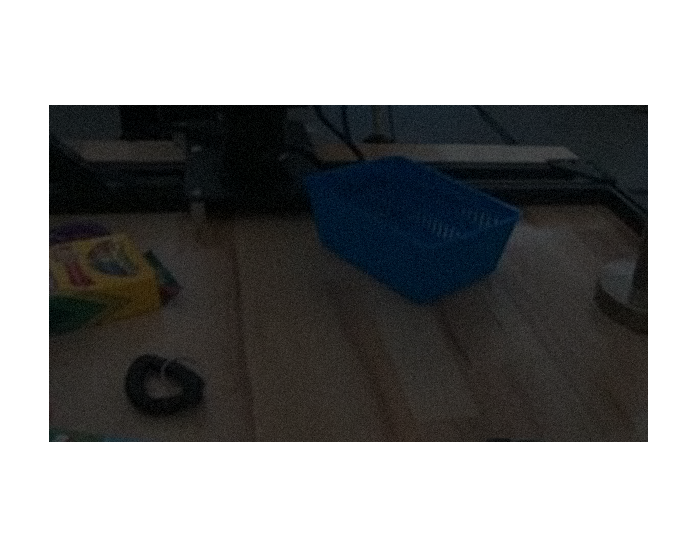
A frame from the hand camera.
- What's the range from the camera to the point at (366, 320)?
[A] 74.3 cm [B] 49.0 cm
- [B] 49.0 cm
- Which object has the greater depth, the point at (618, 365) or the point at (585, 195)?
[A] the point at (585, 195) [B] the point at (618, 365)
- [A] the point at (585, 195)
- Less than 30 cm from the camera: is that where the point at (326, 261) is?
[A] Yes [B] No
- [B] No
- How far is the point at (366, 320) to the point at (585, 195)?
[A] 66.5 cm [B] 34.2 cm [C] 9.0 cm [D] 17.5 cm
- [B] 34.2 cm
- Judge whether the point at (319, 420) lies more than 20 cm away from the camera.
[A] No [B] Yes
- [B] Yes
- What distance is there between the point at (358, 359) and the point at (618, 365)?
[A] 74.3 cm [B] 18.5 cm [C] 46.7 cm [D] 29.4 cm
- [B] 18.5 cm
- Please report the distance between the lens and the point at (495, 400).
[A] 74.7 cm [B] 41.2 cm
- [B] 41.2 cm
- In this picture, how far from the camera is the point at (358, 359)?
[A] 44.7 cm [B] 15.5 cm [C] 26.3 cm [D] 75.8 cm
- [A] 44.7 cm
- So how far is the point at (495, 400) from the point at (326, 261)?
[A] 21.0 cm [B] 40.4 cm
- [A] 21.0 cm
